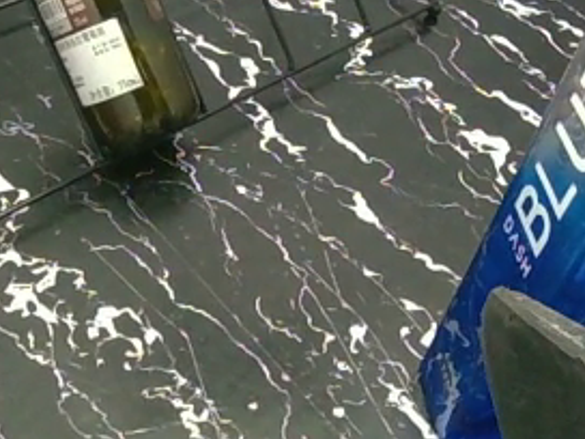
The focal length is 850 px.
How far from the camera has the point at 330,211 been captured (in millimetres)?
580

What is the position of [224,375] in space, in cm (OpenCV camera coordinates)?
(-4.0, 9.0, 48.9)

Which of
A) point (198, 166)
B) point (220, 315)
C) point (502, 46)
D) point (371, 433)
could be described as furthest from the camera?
point (502, 46)

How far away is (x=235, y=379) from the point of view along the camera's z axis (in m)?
0.488

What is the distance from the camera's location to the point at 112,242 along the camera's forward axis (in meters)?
0.538

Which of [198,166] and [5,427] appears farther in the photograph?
[198,166]

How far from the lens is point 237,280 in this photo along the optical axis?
0.532 meters

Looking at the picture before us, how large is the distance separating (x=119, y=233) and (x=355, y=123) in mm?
203

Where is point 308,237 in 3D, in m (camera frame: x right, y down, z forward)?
(0.010, 0.012, 0.563)

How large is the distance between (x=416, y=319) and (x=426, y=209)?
3.67 inches

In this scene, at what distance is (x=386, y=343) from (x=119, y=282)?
168mm

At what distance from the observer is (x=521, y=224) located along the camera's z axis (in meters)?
0.367

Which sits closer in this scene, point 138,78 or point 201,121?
point 138,78

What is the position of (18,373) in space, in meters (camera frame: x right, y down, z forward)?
(-0.155, 0.087, 0.470)

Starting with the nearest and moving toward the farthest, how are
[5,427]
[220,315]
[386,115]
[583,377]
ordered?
[583,377]
[5,427]
[220,315]
[386,115]

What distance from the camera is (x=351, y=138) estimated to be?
0.627 m

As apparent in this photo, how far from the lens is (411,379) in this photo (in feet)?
1.654

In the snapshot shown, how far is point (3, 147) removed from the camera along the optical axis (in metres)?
0.576

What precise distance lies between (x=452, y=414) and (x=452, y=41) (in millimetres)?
371

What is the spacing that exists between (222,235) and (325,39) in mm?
227

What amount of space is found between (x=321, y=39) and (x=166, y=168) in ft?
0.641

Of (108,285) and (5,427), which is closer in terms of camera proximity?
(5,427)

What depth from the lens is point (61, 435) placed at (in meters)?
0.451
